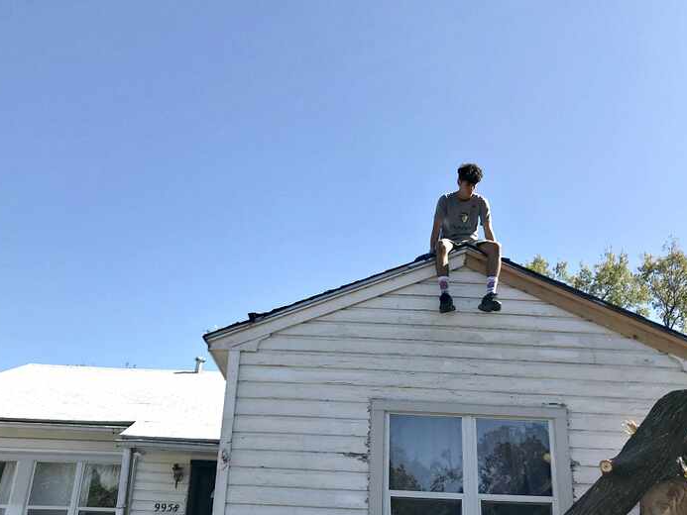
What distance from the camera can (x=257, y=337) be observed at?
5.91 metres

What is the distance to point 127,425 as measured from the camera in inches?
343

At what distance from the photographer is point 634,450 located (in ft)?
14.1

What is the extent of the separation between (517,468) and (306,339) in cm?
225

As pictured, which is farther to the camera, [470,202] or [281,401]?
[470,202]

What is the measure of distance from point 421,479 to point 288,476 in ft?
3.86

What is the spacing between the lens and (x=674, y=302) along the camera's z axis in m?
23.7

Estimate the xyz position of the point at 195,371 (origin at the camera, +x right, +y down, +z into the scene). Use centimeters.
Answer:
(-320, 248, 1354)

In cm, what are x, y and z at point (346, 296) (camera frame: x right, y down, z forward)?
(3, 38, 605)

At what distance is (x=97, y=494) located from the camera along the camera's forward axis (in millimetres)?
9100

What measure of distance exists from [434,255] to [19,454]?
6.92 m

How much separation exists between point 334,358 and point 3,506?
622cm

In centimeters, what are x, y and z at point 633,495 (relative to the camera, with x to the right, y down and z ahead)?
(195, 160, 416)

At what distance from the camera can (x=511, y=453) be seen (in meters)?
5.63

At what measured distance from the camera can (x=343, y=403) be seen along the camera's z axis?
18.7ft

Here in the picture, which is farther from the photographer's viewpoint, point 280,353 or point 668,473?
point 280,353

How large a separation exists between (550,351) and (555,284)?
64 cm

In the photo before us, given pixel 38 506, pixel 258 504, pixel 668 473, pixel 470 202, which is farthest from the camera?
pixel 38 506

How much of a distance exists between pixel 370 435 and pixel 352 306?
4.03 feet

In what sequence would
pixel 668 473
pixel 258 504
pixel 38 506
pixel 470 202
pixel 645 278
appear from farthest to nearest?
pixel 645 278 > pixel 38 506 > pixel 470 202 > pixel 258 504 > pixel 668 473

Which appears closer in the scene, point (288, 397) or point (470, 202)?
point (288, 397)

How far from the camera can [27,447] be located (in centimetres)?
905

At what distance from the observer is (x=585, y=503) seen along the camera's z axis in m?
4.21
